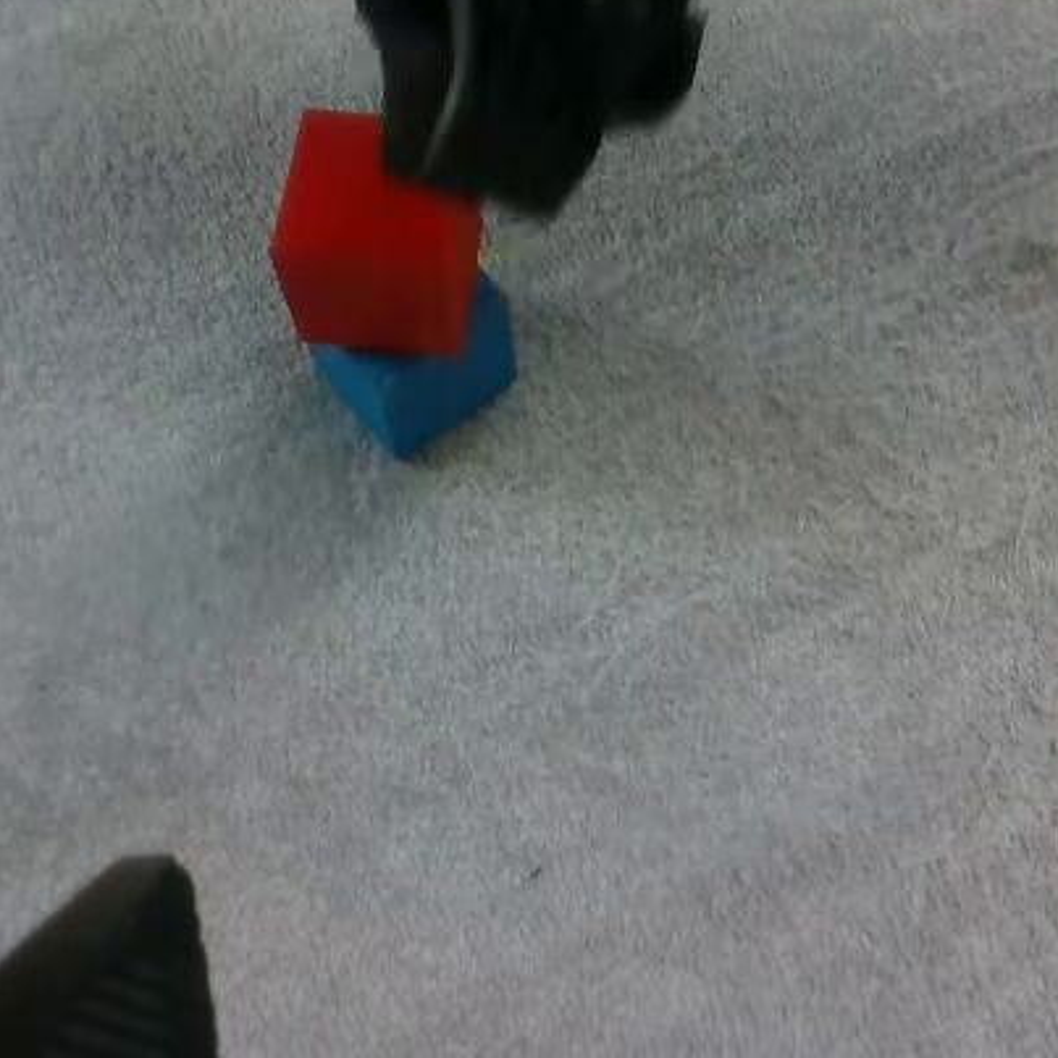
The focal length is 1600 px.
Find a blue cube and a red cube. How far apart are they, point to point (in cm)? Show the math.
Blue cube: pixel (410, 400), depth ≈ 35.1 cm
Red cube: pixel (374, 250), depth ≈ 31.2 cm
Offset across the image ≈ 2.8 cm
Depth offset = 35.1 - 31.2 = 3.9 cm
Distance = √(offset across the image² + depth offset²) = √(2.8² + 3.9²) = 4.8 cm
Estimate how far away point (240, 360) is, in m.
0.379
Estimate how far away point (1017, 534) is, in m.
0.361
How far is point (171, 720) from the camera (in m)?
0.343
